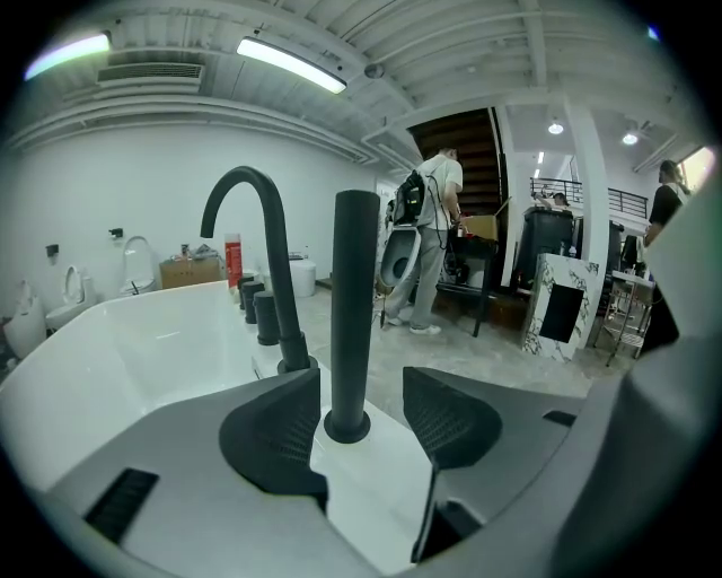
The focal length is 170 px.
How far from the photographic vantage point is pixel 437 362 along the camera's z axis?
149.7cm

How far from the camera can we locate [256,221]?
116.12 inches

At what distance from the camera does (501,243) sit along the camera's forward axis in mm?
2468

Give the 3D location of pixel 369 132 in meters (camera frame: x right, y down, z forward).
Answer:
(0.028, -3.828, 3.517)

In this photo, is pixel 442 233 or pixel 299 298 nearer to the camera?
pixel 442 233

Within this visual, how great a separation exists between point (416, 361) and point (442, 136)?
4714mm

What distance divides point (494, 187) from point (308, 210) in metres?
4.963

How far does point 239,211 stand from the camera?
8.744ft

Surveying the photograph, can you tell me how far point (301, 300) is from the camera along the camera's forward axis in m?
3.053

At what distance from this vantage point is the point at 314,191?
377.8 cm

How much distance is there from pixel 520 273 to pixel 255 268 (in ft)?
15.871

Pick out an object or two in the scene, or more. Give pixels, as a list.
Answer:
- knobs (265,316)
- spout (244,175)

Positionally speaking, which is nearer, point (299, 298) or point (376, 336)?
point (376, 336)

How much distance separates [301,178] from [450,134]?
3.633 m

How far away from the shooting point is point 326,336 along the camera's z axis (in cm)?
197.3

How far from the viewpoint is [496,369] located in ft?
4.305

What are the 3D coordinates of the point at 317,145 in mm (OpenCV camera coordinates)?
(-1236, -3362, 3405)

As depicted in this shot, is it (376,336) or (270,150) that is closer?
(376,336)
